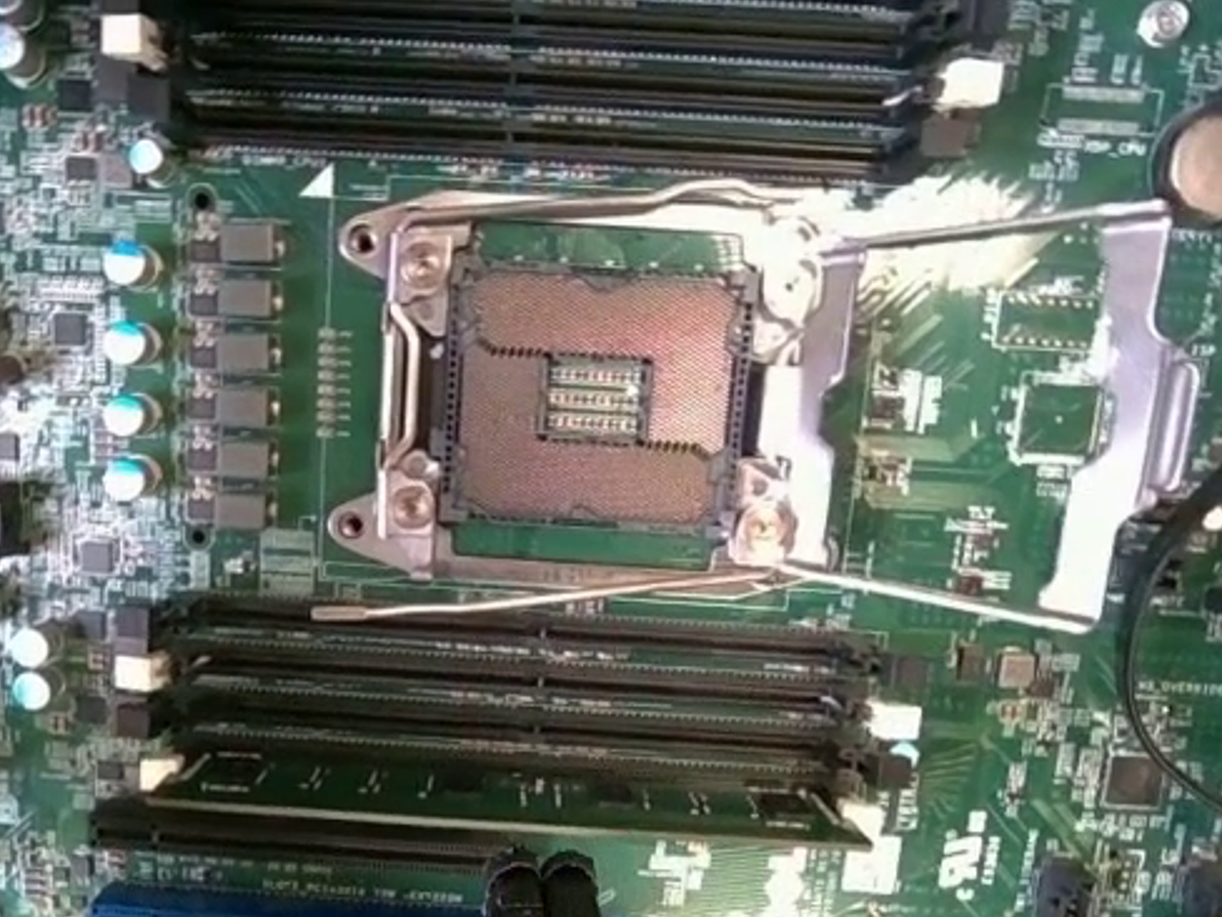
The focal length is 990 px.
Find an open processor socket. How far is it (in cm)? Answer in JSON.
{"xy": [592, 394], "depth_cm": 19.4}
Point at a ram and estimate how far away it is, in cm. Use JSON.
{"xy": [497, 797], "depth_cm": 19.3}
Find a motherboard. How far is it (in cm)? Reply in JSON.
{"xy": [1000, 823], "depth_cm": 20.9}
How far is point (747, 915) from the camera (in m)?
0.215
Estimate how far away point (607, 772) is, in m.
0.205
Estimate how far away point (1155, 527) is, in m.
0.187
